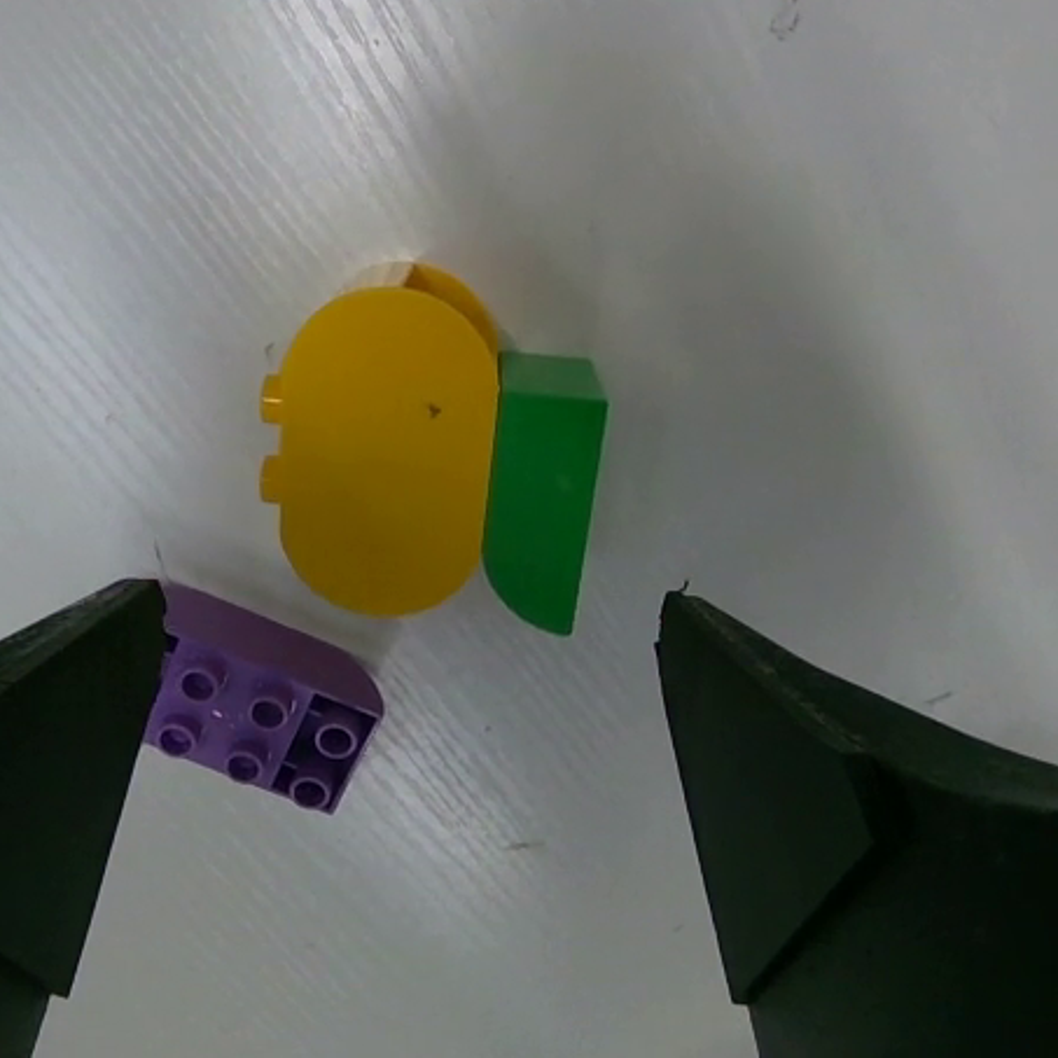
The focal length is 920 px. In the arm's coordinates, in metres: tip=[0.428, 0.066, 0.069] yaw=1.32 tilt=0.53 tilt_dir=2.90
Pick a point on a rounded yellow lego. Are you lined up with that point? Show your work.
Rounded yellow lego: pixel (381, 402)
Spot straight below the gripper: (410, 547)
Offset right in the picture ≈ -0.005 m
Offset up in the picture ≈ 0.029 m
Picture right, in the arm's axes = (cos(yaw), sin(yaw)) = (cos(1.32), sin(1.32)) = (0.248, 0.969)
Picture up, in the arm's axes = (-sin(yaw), cos(yaw)) = (-0.969, 0.248)
Move = offset right × picture right + offset up × picture up = -0.005 × (0.248, 0.969) + 0.029 × (-0.969, 0.248) = (-0.029, 0.002) m
New position = tip + move = (0.428, 0.066) + (-0.029, 0.002) = (0.399, 0.068) m
Distance to move = √((-0.029)² + 0.002²) = 0.029 m
Lined up (within 0.02 m)? 0.029 ≥ 0.02, so no
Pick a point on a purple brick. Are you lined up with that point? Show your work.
Purple brick: pixel (262, 701)
Spot straight below the gripper: (410, 547)
Offset right in the picture ≈ -0.034 m
Offset up in the picture ≈ -0.042 m
Picture right, in the arm's axes = (cos(yaw), sin(yaw)) = (cos(1.32), sin(1.32)) = (0.248, 0.969)
Picture up, in the arm's axes = (-sin(yaw), cos(yaw)) = (-0.969, 0.248)
Move = offset right × picture right + offset up × picture up = -0.034 × (0.248, 0.969) + (-0.042) × (-0.969, 0.248) = (0.032, -0.043) m
New position = tip + move = (0.428, 0.066) + (0.032, -0.043) = (0.460, 0.023) m
Distance to move = √(0.032² + (-0.043)²) = 0.054 m
Lined up (within 0.02 m)? 0.054 ≥ 0.02, so no
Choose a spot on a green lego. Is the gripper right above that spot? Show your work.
Green lego: pixel (552, 405)
Spot straight below the gripper: (410, 547)
Offset right in the picture ≈ 0.025 m
Offset up in the picture ≈ 0.029 m
Picture right, in the arm's axes = (cos(yaw), sin(yaw)) = (cos(1.32), sin(1.32)) = (0.248, 0.969)
Picture up, in the arm's axes = (-sin(yaw), cos(yaw)) = (-0.969, 0.248)
Move = offset right × picture right + offset up × picture up = 0.025 × (0.248, 0.969) + 0.029 × (-0.969, 0.248) = (-0.022, 0.031) m
New position = tip + move = (0.428, 0.066) + (-0.022, 0.031) = (0.406, 0.097) m
Distance to move = √((-0.022)² + 0.031²) = 0.038 m
Lined up (within 0.02 m)? 0.038 ≥ 0.02, so no
